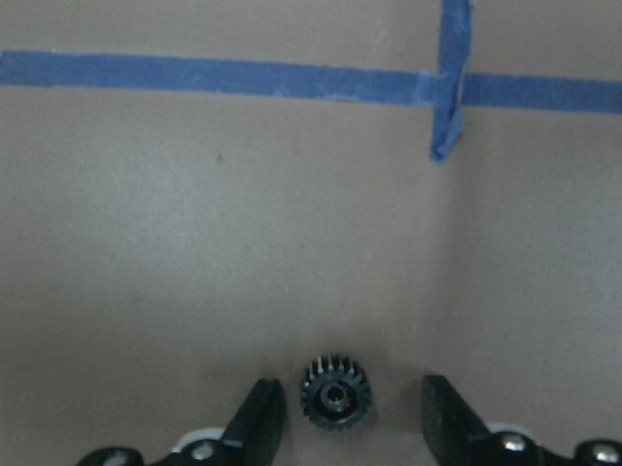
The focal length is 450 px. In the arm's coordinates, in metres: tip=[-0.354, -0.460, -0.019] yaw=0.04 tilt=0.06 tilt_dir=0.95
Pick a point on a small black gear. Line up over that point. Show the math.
Small black gear: at (335, 398)
Spot straight below the gripper: (348, 396)
Offset right in the picture ≈ -0.006 m
Offset up in the picture ≈ 0.007 m
Picture right, in the arm's axes = (cos(yaw), sin(yaw)) = (cos(0.04), sin(0.04)) = (0.999, 0.040)
Picture up, in the arm's axes = (-sin(yaw), cos(yaw)) = (-0.040, 0.999)
Move = offset right × picture right + offset up × picture up = -0.006 × (0.999, 0.040) + 0.007 × (-0.040, 0.999) = (-0.006, 0.007) m
New position = tip + move = (-0.354, -0.460) + (-0.006, 0.007) = (-0.360, -0.453) m
Length of the move = √((-0.006)² + 0.007²) = 0.009 m
Already lined up (within 0.02 m)? 0.009 < 0.02, so yes
